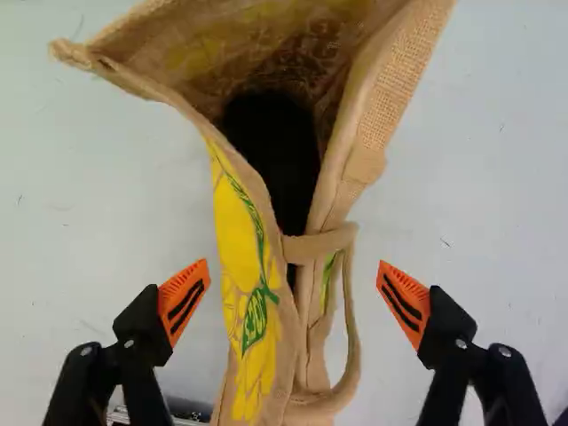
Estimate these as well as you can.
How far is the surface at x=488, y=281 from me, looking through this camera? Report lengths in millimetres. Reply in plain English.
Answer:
In this image, the depth of the surface at x=488, y=281 is roughly 491 millimeters.
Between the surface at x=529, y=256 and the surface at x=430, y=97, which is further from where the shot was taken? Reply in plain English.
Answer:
Of the surface at x=430, y=97 and the surface at x=529, y=256, the more distant from the viewpoint is the surface at x=529, y=256.
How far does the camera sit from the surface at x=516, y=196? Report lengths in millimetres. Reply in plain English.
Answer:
By my estimate, the surface at x=516, y=196 is 455 millimeters from the camera.
